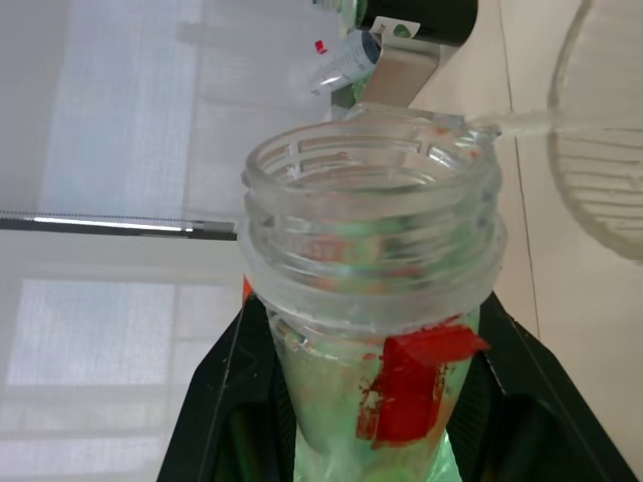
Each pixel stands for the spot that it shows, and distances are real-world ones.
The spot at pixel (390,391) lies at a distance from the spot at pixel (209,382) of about 3 cm.
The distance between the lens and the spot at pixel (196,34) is 74 cm.
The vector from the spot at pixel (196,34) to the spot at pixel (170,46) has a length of 5 cm.
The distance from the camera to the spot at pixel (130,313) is 60 cm.
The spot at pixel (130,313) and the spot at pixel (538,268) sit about 57 cm from each other.
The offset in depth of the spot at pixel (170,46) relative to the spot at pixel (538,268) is 50 cm.
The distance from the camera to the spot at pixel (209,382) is 6 cm.
